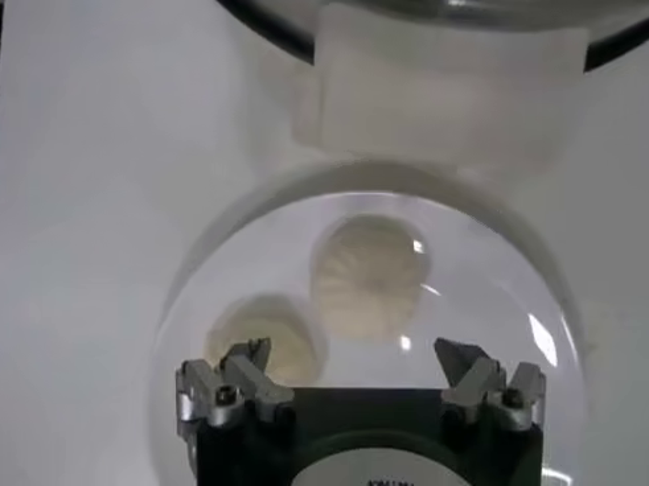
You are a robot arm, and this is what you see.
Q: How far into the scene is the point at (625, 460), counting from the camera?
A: I'd estimate 32.5 cm.
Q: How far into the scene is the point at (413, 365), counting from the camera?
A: I'd estimate 32.7 cm.
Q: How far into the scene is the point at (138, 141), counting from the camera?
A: I'd estimate 33.4 cm.
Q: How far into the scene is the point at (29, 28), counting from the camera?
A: I'd estimate 33.6 cm.
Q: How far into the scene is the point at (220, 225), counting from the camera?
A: I'd estimate 33.3 cm.
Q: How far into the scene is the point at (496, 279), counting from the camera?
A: I'd estimate 31.6 cm.
